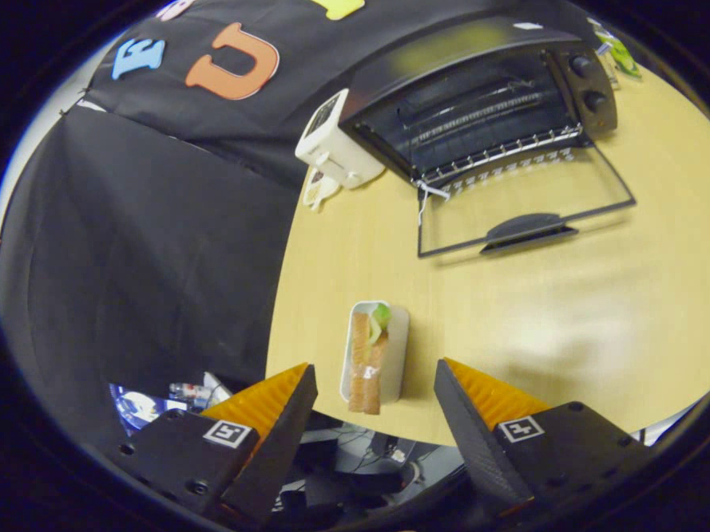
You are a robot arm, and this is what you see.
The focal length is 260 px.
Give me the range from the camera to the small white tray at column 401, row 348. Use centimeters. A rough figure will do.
~29cm

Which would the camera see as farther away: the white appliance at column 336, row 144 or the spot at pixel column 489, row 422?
The white appliance at column 336, row 144

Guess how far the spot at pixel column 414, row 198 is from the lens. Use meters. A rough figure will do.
~0.42m

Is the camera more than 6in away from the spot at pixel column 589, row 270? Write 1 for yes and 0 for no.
1

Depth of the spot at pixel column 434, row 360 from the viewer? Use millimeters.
~269mm

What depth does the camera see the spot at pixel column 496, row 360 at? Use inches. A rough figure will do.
~9in

